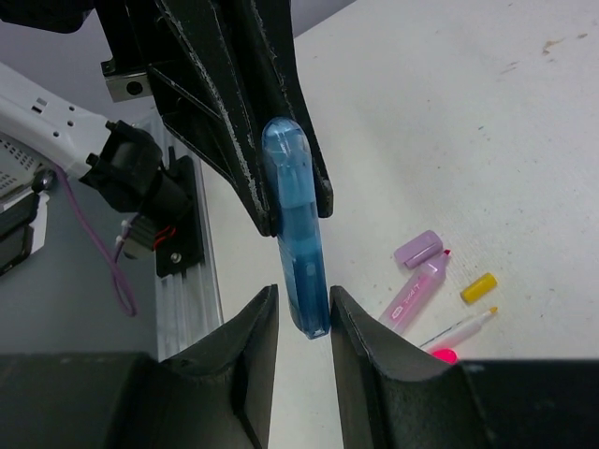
### longest dimension the blue highlighter at (298,224)
Report lengths in inches. Tell me briefly.
I'd guess 2.9 in.

### What's the end-to-end length of the loose lilac cap at (417,249) (inches)? Tell me briefly.
Around 1.7 in, longest side.

### More than 1.1 in wide: is that true of the blue highlighter at (298,224)? True or false?
false

### how wide the loose lilac cap at (417,249) is (inches)? Tell me briefly.
Roughly 0.9 in.

### The pink highlighter at (412,295) — depth (inches)? Tell me briefly.
The camera is 13.0 in from the pink highlighter at (412,295).

### Need the farther of the yellow cap at (478,287) and the blue highlighter at (298,224) from the camera. Tell me briefly.
My answer is the yellow cap.

### How far do you reckon the loose lilac cap at (417,249) is from the blue highlighter at (298,224) (inches)? Tell me briefly.
Close to 10.3 in.

